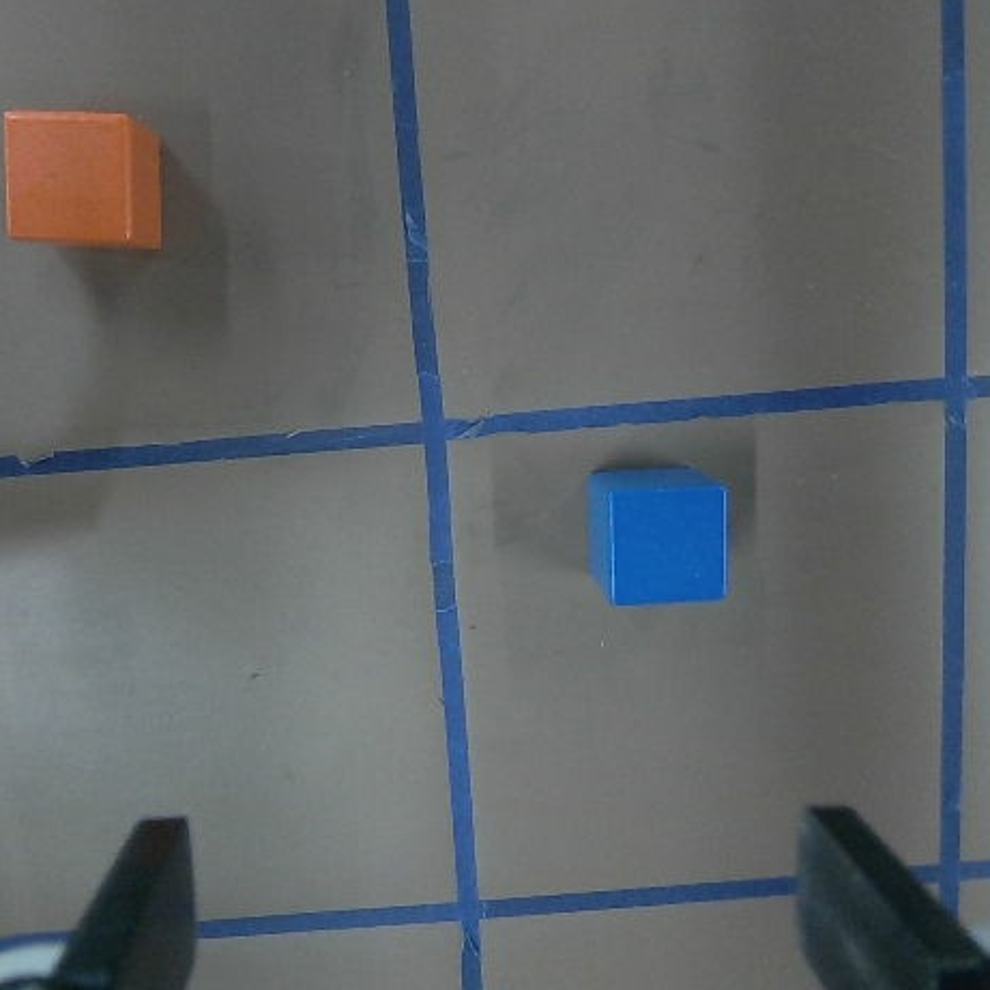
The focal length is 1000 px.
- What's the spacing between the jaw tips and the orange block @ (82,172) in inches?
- Approximately 12.7 inches.
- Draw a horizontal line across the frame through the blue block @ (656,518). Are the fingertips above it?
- No.
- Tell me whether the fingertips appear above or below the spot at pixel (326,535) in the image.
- Below.
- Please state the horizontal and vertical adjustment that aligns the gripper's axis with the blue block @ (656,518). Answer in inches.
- Right by 3.4 inches and up by 0.5 inches.
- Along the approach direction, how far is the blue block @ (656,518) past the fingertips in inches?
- Approximately 10.0 inches.
